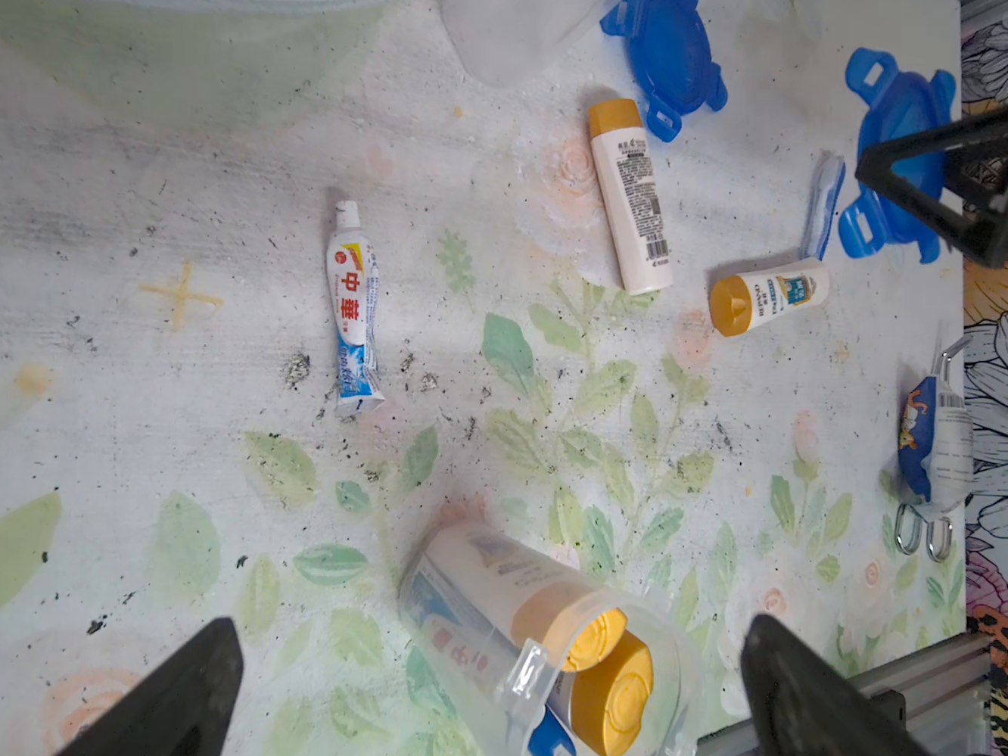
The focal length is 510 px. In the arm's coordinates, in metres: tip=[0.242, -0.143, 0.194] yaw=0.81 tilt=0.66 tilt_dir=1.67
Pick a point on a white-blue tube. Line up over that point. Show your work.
White-blue tube: pixel (353, 306)
Where the gripper would land: (333, 473)
Error right in the picture ≈ 0.007 m
Error up in the picture ≈ 0.080 m
Picture right, in the arm's axes = (cos(yaw), sin(yaw)) = (cos(0.81), sin(0.81)) = (0.689, 0.724)
Picture up, in the arm's axes = (-sin(yaw), cos(yaw)) = (-0.724, 0.689)
Move = error right · picture right + error up · picture up = 0.007 · (0.689, 0.724) + 0.080 · (-0.724, 0.689) = (-0.053, 0.060) m
New position = tip + move = (0.242, -0.143) + (-0.053, 0.060) = (0.189, -0.083) m
Length of the move = √((-0.053)² + 0.060²) = 0.080 m
Lined up already (within 0.02 m)? 0.080 ≥ 0.02, so no
